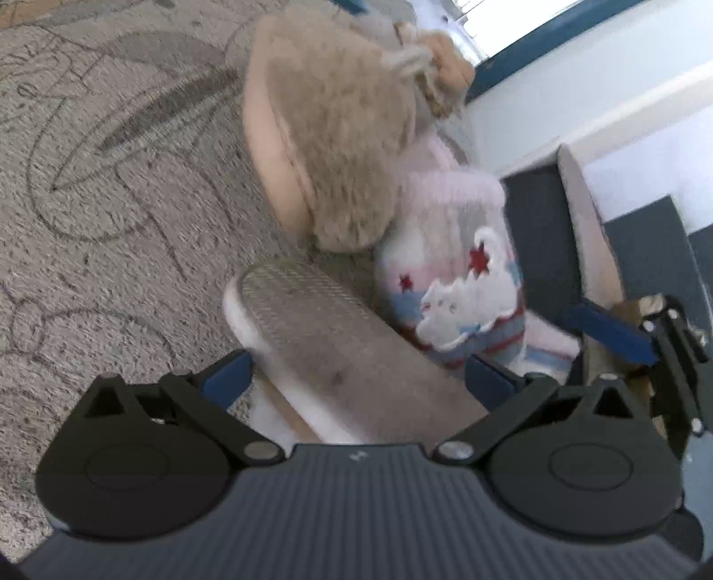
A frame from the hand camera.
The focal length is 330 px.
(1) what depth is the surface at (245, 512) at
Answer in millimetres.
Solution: 43 mm
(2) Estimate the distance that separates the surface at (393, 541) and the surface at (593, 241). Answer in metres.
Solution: 0.392 m
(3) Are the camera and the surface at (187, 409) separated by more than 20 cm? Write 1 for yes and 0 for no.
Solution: 0
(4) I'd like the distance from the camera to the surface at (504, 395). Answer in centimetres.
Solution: 9.7 cm
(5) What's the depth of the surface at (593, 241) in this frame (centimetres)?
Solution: 31.3 cm
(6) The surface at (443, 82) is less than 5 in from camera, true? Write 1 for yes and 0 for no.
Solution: 0
